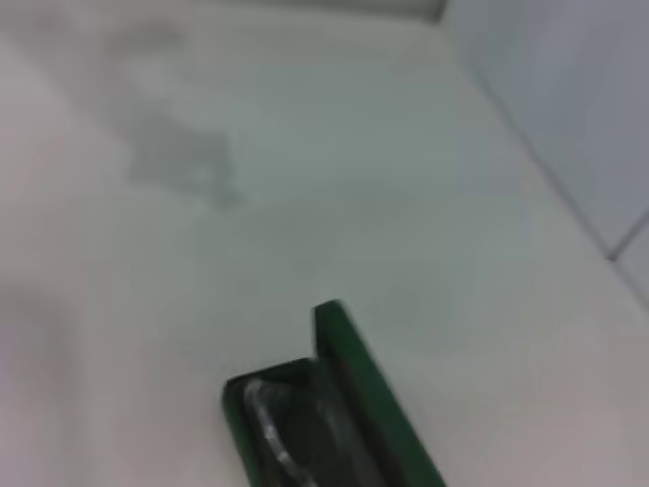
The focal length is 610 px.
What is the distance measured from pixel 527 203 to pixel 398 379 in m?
0.26

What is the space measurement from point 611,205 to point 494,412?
26.0 centimetres

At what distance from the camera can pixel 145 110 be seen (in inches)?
20.05

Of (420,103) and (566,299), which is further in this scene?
(420,103)

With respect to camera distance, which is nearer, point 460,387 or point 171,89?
point 460,387

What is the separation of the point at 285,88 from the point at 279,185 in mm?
137

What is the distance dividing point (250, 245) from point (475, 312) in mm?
175

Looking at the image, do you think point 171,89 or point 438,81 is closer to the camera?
point 171,89

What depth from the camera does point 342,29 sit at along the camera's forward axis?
695 mm

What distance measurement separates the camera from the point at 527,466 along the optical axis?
0.39 m

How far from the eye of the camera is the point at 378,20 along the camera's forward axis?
0.74 meters

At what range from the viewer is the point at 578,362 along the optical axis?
18.06 inches

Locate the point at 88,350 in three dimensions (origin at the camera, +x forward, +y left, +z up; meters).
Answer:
(0.355, 0.139, -0.061)

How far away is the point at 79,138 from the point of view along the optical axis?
18.35 inches

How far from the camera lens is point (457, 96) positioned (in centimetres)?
67.3

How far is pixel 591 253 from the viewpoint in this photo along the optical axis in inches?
21.85

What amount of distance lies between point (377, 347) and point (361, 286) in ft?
0.17

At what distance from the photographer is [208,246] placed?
43.1 centimetres

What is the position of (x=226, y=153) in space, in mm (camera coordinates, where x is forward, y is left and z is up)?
(501, 85, 74)

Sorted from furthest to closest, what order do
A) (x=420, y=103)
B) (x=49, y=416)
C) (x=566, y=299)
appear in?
(x=420, y=103) → (x=566, y=299) → (x=49, y=416)

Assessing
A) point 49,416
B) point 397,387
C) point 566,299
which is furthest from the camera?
point 566,299

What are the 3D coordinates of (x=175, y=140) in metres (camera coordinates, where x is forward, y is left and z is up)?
(0.495, 0.125, 0.084)

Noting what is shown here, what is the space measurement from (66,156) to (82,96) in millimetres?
73
